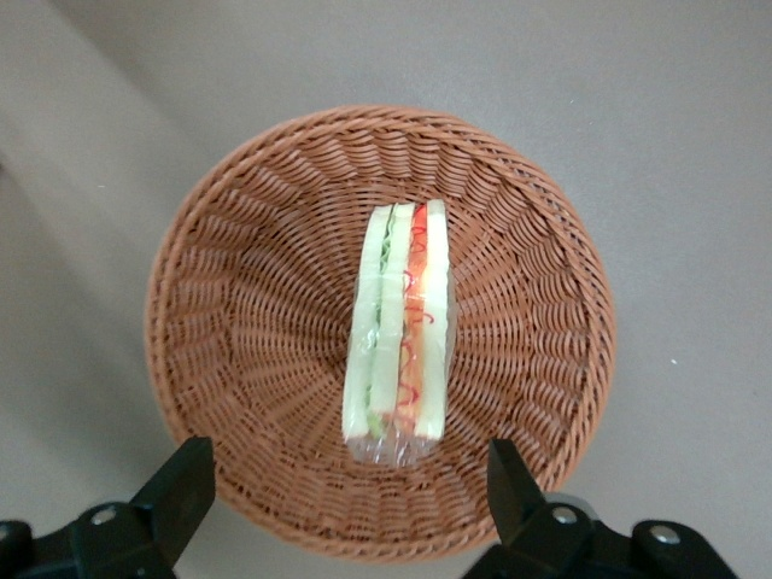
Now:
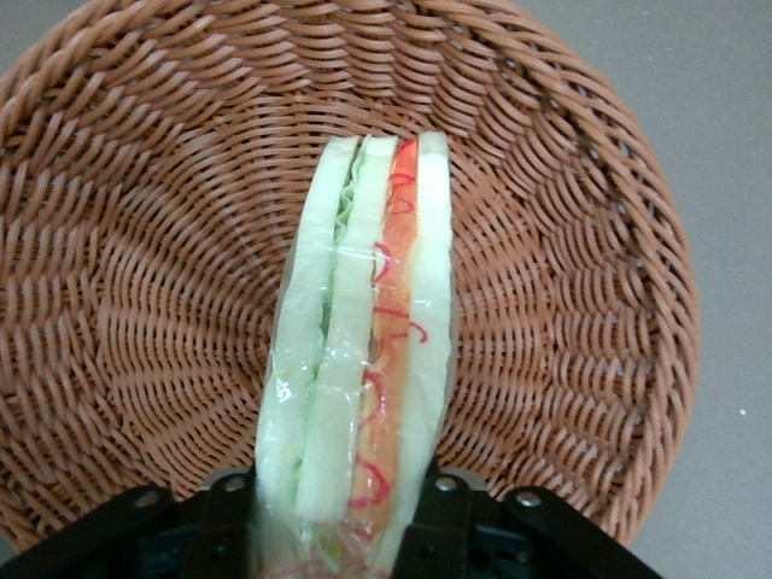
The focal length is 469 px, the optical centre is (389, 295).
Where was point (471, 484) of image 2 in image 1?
on the gripper
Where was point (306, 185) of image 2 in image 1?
[361, 239]
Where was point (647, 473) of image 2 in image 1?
[592, 402]
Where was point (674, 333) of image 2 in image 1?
[599, 313]
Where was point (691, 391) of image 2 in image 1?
[613, 349]
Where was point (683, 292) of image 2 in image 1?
[601, 288]
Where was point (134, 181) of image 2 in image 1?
[249, 245]
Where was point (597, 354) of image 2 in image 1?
[558, 329]
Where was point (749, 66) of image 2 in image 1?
[645, 130]
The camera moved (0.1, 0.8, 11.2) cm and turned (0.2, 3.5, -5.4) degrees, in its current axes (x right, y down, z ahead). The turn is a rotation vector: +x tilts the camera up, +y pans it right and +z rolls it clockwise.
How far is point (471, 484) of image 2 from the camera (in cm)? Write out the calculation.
Same point in image 1: it moves with the camera, so can't triangulate
Estimated depth ≈ 11.9 cm
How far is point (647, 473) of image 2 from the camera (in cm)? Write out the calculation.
Same point in image 1: (592, 402)
Lens distortion: small
Corrected for the turn = (592, 402) rotated by (-0.2, -3.5, 5.4) degrees = (548, 418)
Disparity in x = 548 - 647 = -99 px
Pixels from centre = 548 - 389 = 159 px
Depth = (focal length × move right - pixels from centre × move ahead) / disparity = (469 × 0.1 - 159 × 11.2) / (-99) = (46.9 - 1780.8) / (-99) = -1733.9 / (-99) = 17.5 cm
